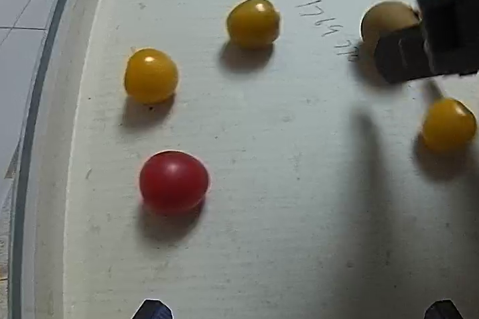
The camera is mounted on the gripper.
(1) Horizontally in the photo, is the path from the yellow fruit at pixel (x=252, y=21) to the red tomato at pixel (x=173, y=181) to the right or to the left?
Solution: left
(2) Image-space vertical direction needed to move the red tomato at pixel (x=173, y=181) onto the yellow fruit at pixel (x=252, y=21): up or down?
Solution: up
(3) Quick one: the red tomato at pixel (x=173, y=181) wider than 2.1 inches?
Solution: no
